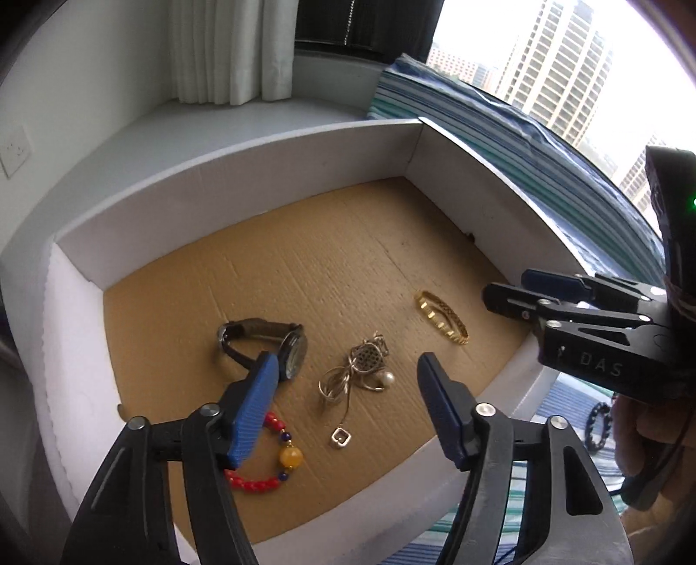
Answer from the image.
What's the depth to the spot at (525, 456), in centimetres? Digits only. 5.8
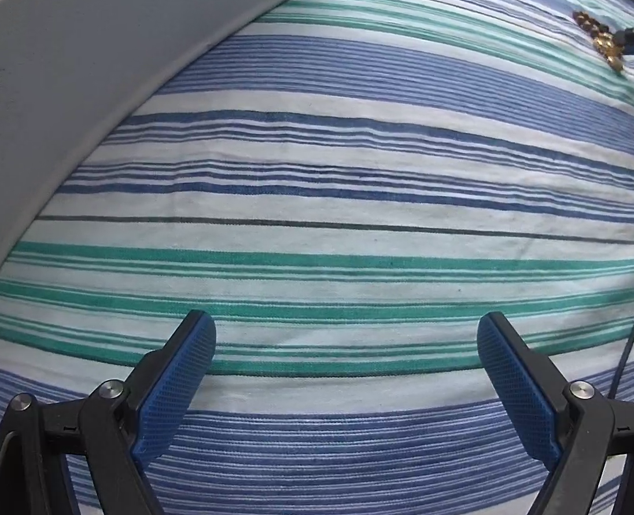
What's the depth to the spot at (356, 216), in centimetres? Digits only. 14.6
